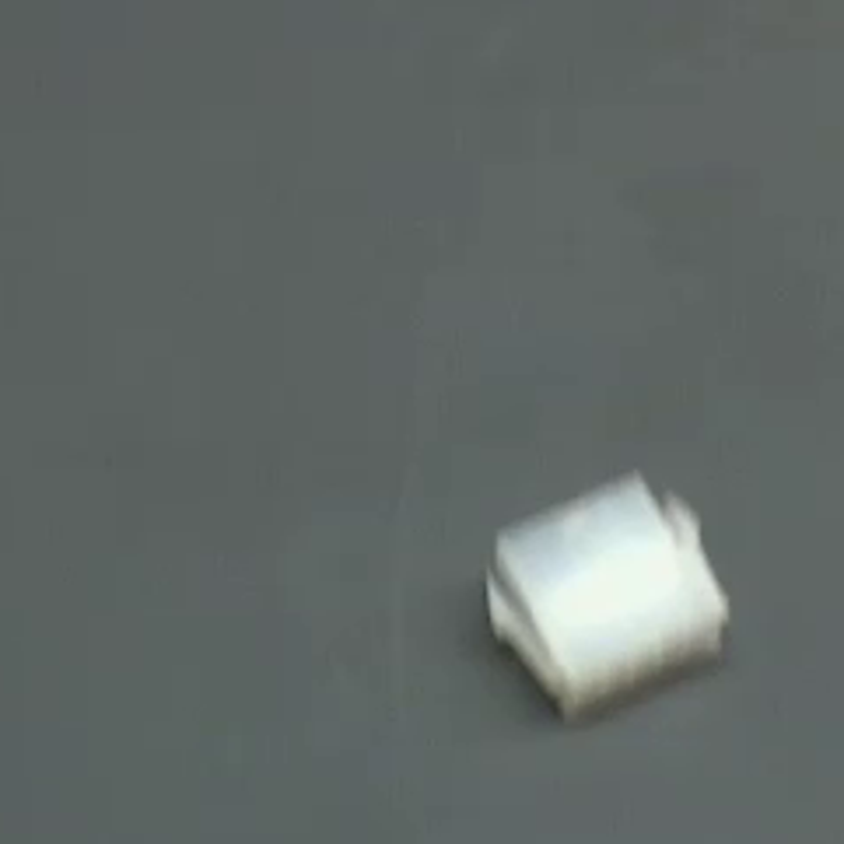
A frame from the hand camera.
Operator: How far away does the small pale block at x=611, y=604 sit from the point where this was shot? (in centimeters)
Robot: 29.0 centimeters.
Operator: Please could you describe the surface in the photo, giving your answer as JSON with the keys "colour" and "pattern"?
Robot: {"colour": "grey", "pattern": "plain"}
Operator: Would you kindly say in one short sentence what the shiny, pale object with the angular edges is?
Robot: It is a small, white, block-like piece that may be plastic, though its exact type is unclear.
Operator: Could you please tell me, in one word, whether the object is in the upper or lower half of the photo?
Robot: Lower
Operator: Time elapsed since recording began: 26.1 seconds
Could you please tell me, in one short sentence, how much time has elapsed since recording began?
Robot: The time elapsed since recording began is 26.1 seconds.
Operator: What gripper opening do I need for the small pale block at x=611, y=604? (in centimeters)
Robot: Looks like 3.1 centimeters.
